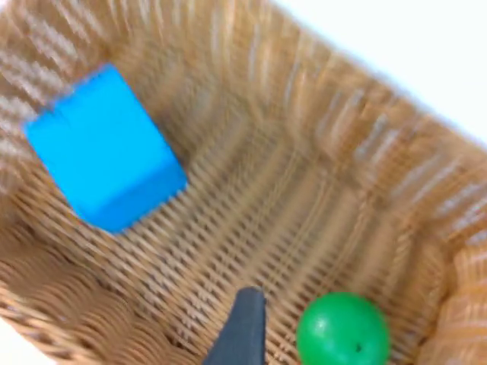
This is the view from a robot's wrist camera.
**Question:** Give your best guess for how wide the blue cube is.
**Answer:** 5.1 cm.

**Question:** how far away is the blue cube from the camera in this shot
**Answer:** 21.3 cm.

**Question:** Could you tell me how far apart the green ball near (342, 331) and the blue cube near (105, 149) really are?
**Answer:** 13.9 cm.

